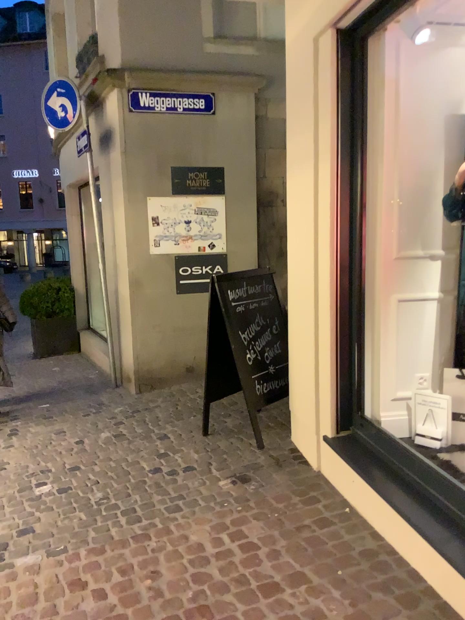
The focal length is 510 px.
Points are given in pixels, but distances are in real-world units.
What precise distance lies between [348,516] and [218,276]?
186cm

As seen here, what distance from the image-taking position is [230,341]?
3566 mm

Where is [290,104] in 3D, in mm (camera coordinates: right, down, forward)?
(337, -1133, 2914)

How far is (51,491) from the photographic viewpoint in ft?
10.2

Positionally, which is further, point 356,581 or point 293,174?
point 293,174

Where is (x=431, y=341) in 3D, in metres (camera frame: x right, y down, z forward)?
(1.13, 0.22, 2.89)

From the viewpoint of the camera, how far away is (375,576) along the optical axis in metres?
2.10

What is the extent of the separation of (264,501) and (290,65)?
2.44 meters

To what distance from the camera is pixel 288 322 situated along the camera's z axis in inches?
128

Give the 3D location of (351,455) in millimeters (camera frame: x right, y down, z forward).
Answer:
(643, 817, 2750)

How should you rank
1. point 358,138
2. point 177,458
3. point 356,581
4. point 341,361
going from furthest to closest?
1. point 177,458
2. point 341,361
3. point 358,138
4. point 356,581

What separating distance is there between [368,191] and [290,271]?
657 millimetres

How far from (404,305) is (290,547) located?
1.41 m

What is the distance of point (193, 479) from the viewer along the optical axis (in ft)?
10.3

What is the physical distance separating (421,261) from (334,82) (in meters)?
1.09

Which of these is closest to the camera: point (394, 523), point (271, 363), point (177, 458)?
point (394, 523)

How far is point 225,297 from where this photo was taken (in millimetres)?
3645

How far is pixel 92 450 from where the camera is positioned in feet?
12.2

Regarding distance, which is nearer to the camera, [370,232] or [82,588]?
[82,588]

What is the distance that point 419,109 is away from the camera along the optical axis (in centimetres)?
272

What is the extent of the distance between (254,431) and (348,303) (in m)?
1.19

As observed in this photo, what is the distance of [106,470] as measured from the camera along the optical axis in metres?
3.37

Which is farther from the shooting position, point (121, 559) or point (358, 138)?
point (358, 138)
